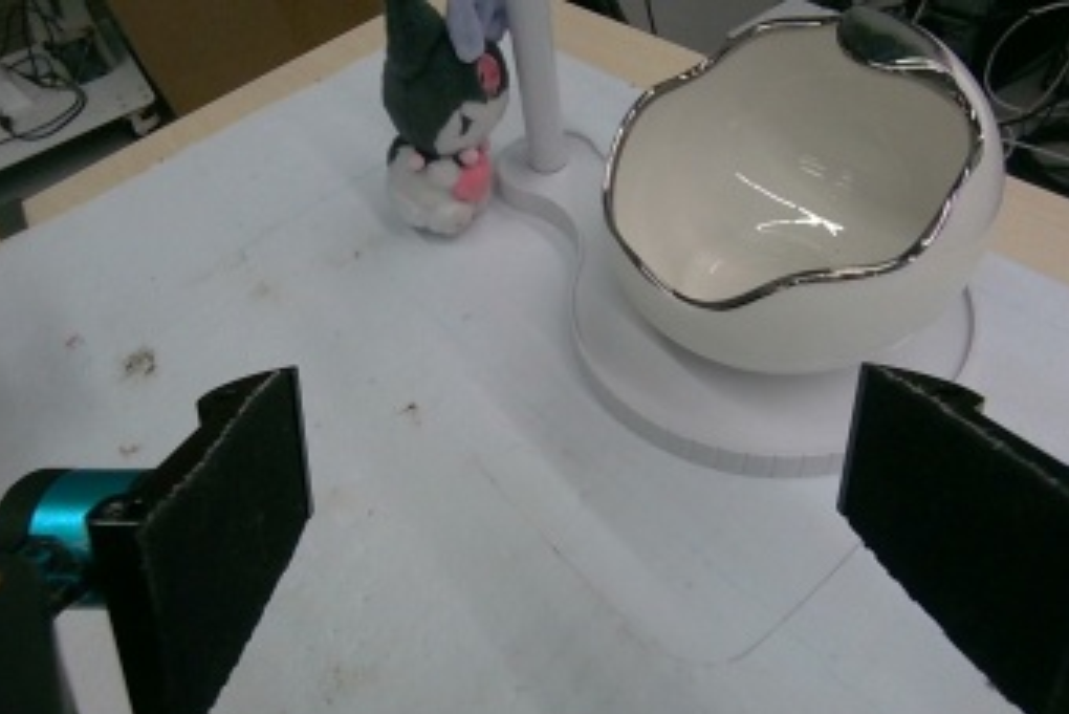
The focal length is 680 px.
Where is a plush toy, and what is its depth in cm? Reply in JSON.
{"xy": [444, 70], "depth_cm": 30.2}
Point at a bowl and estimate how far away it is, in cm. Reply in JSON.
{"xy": [806, 165], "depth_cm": 28.3}
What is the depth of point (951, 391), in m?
0.087
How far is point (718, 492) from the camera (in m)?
0.258
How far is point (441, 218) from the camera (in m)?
0.353
